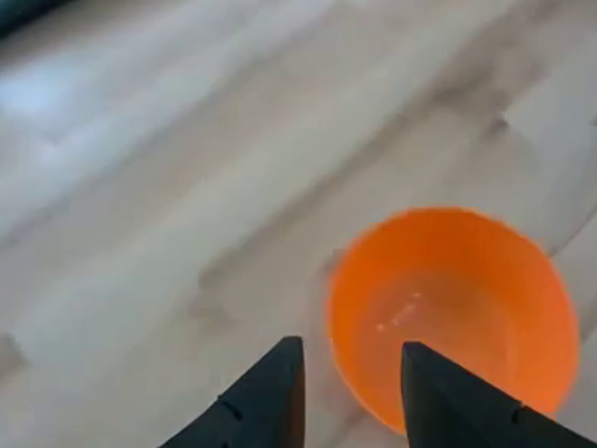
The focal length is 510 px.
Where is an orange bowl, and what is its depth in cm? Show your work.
Location: (456, 319)
Endpoints: (328, 331), (570, 300)
Size in the image = √((570 - 328)² + (331 - 300)²) = 244 px
True size ≈ 12.1 cm
Distance = focal length × true size / size in the image = 510 × 12.1 / 244 = 25.3 cm
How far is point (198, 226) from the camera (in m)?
0.30
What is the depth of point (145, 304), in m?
0.28
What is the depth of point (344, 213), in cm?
30.5
